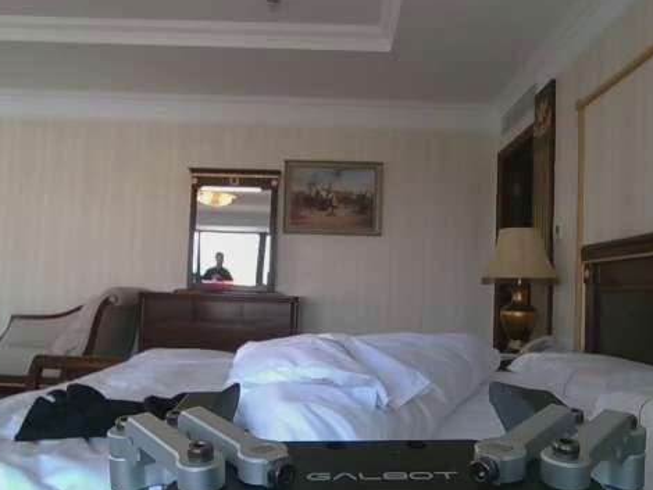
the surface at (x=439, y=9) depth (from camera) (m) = 3.05
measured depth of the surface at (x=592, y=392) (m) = 1.75
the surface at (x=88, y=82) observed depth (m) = 4.32
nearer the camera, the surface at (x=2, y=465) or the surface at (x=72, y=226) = surface at (x=2, y=465)
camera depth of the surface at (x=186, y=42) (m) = 3.58
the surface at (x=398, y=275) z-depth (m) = 4.41
